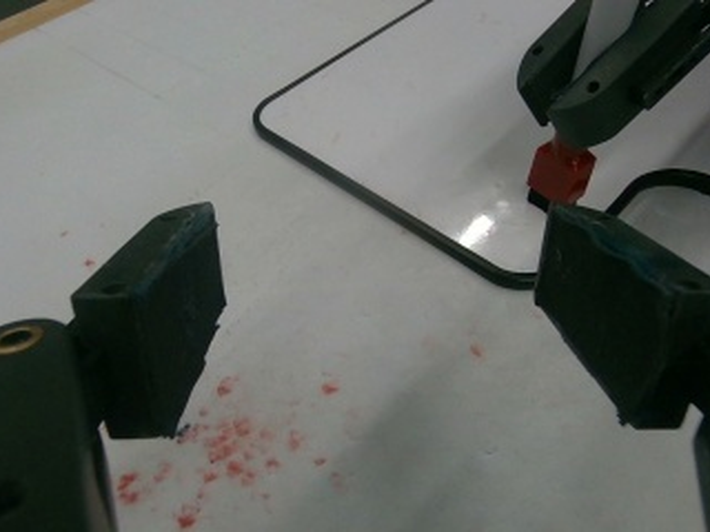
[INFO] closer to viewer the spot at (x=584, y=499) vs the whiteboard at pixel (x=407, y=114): spot at (x=584, y=499)
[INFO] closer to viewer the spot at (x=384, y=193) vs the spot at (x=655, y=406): spot at (x=655, y=406)
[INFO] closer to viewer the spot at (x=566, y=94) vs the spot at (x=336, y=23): spot at (x=566, y=94)
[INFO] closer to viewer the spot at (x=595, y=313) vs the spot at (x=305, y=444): spot at (x=595, y=313)
